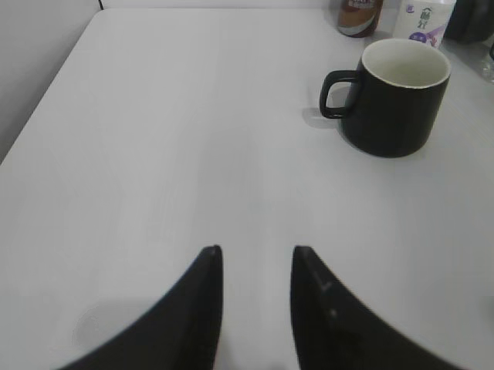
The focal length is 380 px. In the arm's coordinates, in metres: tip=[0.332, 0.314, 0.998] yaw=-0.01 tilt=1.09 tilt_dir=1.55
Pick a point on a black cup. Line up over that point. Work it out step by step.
Black cup: pixel (397, 95)
Where the gripper would land: below the image
Error right in the image ≈ 0.131 m
Error up in the image ≈ 0.219 m
Image right, in the arm's axes = (cos(yaw), sin(yaw)) = (cos(-0.01), sin(-0.01)) = (1.000, -0.010)
Image up, in the arm's axes = (-sin(yaw), cos(yaw)) = (0.010, 1.000)
Move = error right × image right + error up × image up = 0.131 × (1.000, -0.010) + 0.219 × (0.010, 1.000) = (0.133, 0.218) m
Goal = tip + move = (0.332, 0.314) + (0.133, 0.218) = (0.465, 0.532) m
Length of the move = √(0.133² + 0.218²) = 0.255 m
Lined up before the move (within 0.02 m)? 0.255 ≥ 0.02, so no
